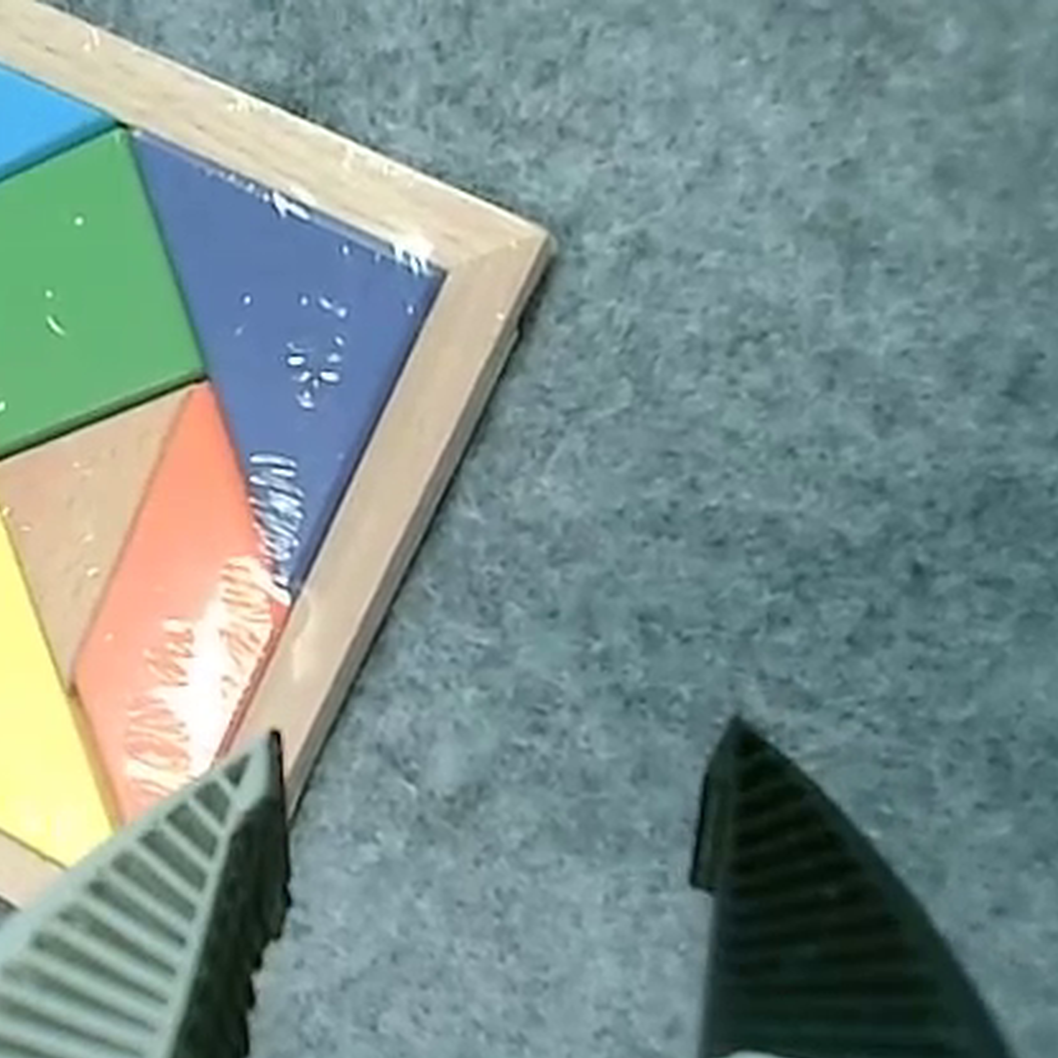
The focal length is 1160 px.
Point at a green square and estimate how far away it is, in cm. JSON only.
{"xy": [47, 266], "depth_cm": 15.4}
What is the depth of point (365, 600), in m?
0.152
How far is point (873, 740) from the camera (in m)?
0.147
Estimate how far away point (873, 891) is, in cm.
9.8
